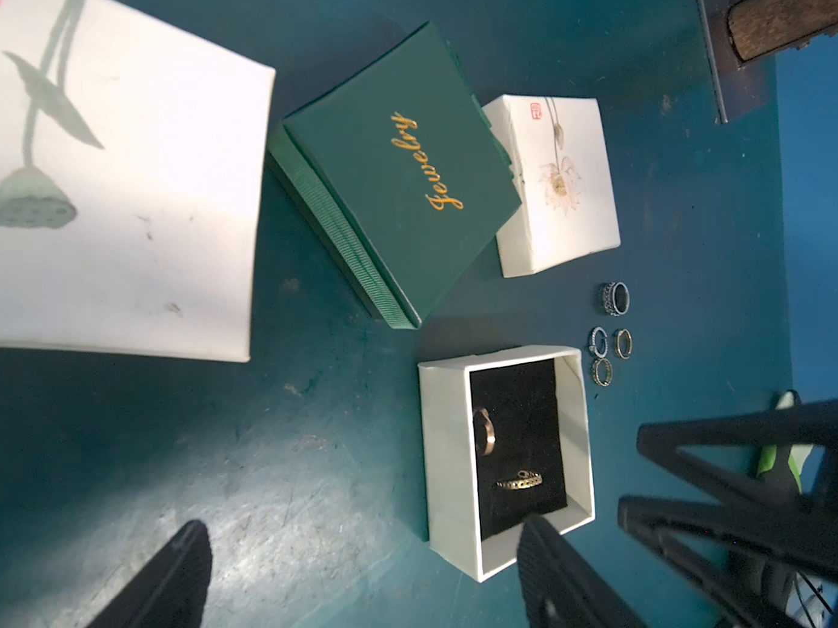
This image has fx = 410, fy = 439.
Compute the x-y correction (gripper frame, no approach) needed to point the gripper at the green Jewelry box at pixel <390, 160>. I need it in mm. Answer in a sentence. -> The alignment correction needed for the green Jewelry box at pixel <390, 160> in the gripper's own frame is 9 millimetres right and 58 millimetres up.
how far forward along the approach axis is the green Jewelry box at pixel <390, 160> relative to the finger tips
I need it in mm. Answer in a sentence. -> The approach depth from the fingertips to the green Jewelry box at pixel <390, 160> is about 92 millimetres.
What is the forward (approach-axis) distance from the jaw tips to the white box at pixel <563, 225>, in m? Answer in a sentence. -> Looking down the gripper's axis, the fingertips are behind the white box at pixel <563, 225> by 0.149 metres.
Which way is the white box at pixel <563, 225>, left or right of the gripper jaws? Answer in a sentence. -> Horizontally, the white box at pixel <563, 225> is offset from the gripper to the right.
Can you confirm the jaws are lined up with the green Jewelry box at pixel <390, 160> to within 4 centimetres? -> No.
